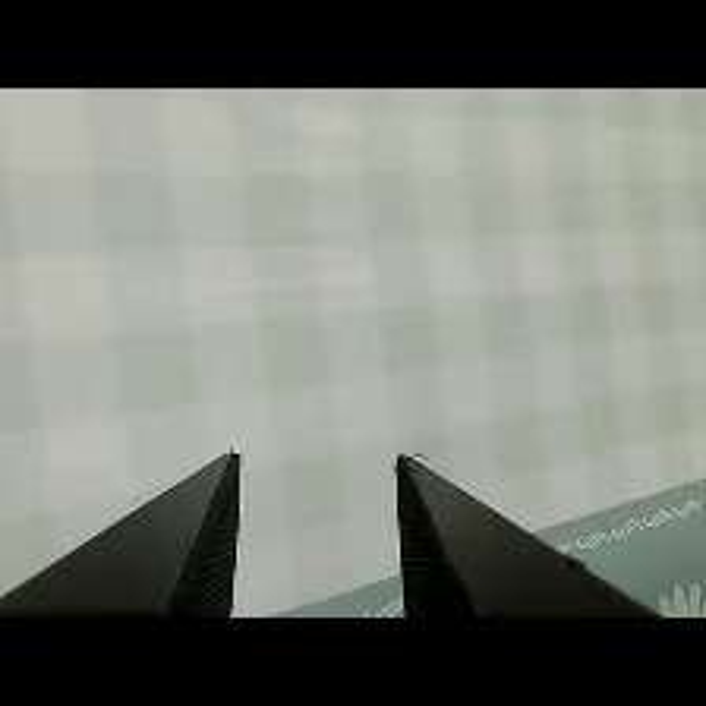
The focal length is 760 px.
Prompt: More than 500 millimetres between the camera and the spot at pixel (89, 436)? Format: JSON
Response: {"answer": false}

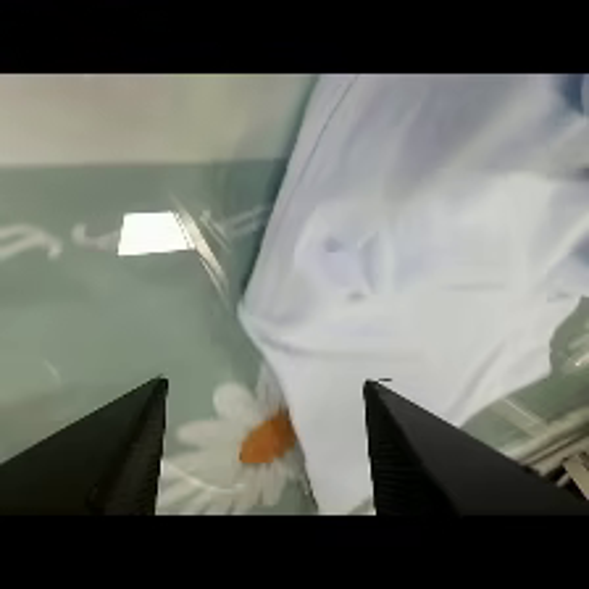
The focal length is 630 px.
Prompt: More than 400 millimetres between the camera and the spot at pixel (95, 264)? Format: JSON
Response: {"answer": false}

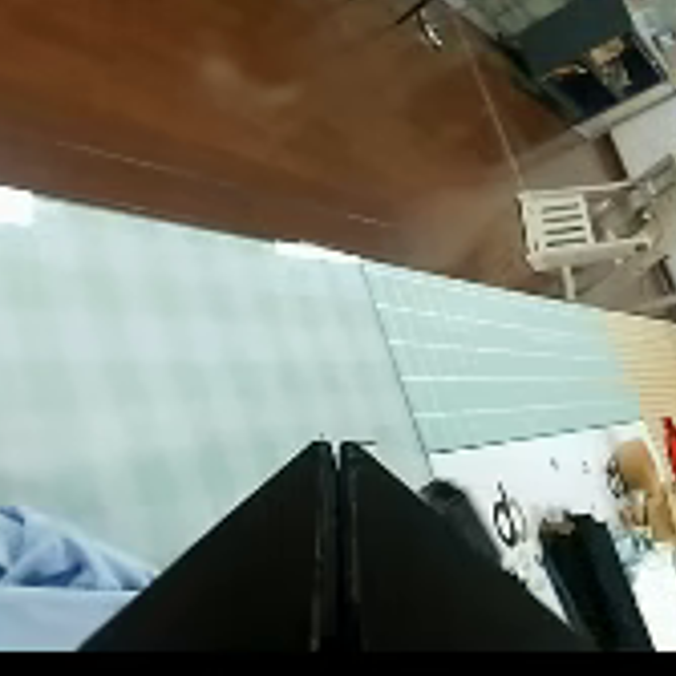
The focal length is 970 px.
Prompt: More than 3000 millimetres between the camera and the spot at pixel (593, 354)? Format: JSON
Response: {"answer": false}

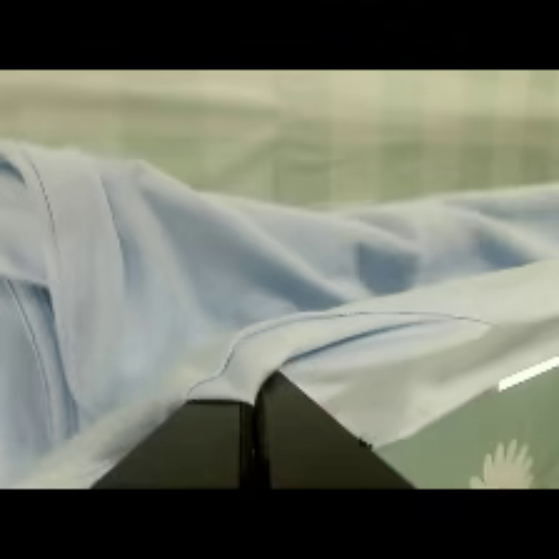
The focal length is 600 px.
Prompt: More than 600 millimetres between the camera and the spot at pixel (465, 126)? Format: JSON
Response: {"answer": false}

